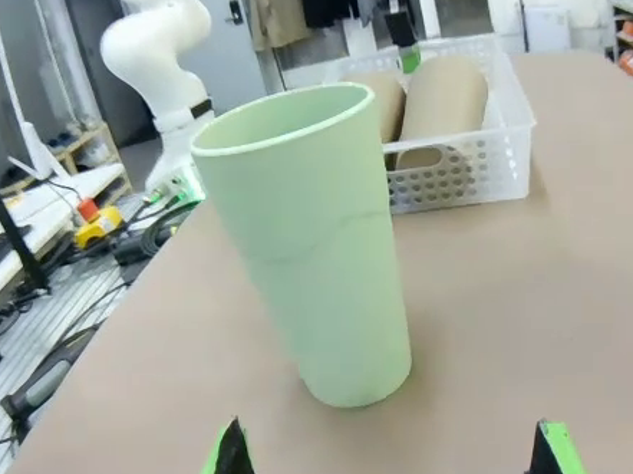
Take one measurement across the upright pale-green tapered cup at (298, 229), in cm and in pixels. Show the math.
Actual size ≈ 16.9 cm
Edges: (280, 93), (321, 401)
Apparent size = √((321 - 280)² + (401 - 93)²) = 311 px
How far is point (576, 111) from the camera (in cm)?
60.8
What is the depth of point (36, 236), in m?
0.915
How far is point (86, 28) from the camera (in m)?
3.772
